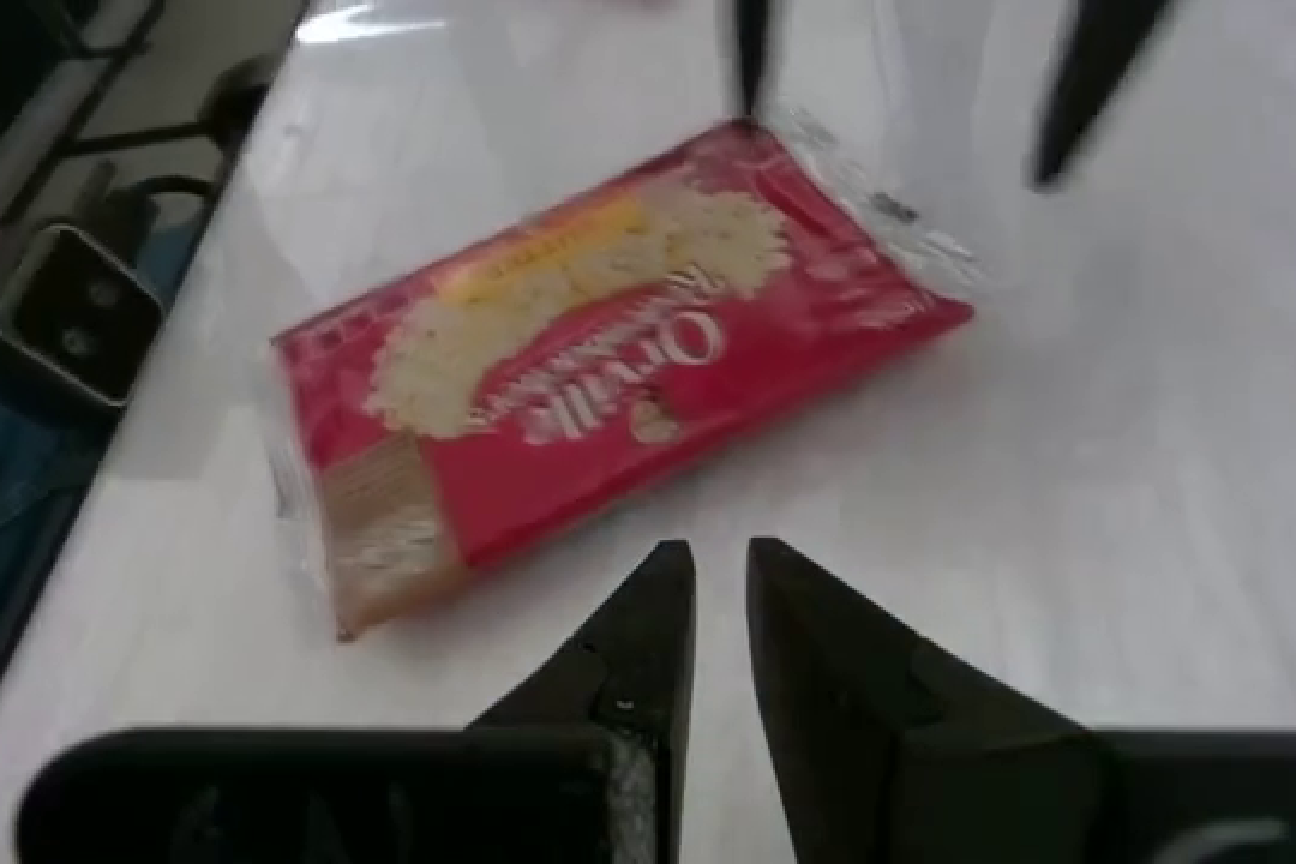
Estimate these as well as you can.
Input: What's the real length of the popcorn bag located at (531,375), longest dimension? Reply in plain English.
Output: The real-world length of the popcorn bag located at (531,375) comes to approximately 0.163 metres.
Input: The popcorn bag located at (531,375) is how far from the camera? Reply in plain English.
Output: Measured from the camera, the popcorn bag located at (531,375) is 0.185 metres away.
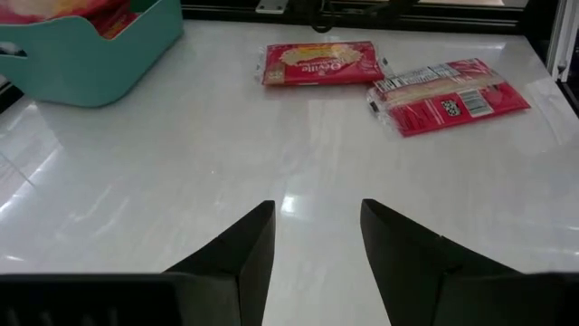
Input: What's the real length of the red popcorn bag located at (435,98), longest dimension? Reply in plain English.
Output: The real-world length of the red popcorn bag located at (435,98) comes to approximately 0.172 metres.
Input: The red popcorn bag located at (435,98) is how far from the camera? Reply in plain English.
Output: Measured from the camera, the red popcorn bag located at (435,98) is 0.353 metres away.
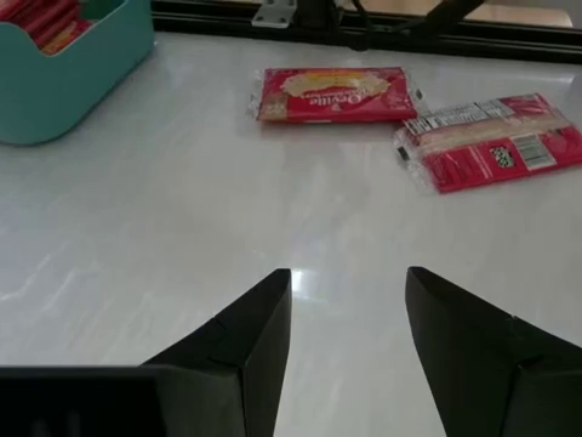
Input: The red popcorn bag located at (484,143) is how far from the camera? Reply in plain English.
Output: Measured from the camera, the red popcorn bag located at (484,143) is 0.364 metres away.
